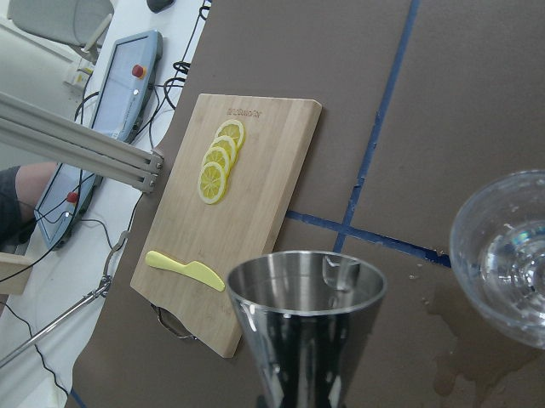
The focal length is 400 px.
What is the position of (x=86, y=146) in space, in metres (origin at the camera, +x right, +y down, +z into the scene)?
(-0.272, -0.087, 0.577)

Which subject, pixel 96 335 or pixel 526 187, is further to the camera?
pixel 96 335

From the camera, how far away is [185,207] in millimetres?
588

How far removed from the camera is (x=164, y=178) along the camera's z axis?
65.3 cm

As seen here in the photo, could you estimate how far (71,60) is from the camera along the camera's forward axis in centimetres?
234.7

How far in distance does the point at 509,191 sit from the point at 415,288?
0.219 meters

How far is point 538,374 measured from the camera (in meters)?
0.296

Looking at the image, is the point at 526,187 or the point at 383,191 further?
the point at 383,191

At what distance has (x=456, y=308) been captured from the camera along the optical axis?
34.4cm

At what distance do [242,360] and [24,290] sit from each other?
96.9 centimetres

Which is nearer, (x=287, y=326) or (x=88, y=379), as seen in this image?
(x=287, y=326)

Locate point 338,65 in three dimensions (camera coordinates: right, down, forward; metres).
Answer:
(0.082, -0.178, 0.497)

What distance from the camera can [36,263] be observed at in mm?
1144

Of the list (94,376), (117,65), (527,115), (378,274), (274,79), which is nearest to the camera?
(378,274)

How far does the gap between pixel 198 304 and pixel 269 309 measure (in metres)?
0.390

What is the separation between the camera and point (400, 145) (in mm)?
417

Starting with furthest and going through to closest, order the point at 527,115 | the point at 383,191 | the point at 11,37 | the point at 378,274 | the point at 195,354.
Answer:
the point at 11,37 > the point at 195,354 > the point at 383,191 > the point at 527,115 > the point at 378,274

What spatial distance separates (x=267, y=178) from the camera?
1.642 feet

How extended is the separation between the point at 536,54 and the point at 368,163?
0.179 meters

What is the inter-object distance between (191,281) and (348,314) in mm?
416

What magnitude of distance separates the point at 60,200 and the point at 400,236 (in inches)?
38.91

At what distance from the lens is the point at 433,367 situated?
1.123ft

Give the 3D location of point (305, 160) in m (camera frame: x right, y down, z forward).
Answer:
(0.040, -0.057, 0.491)
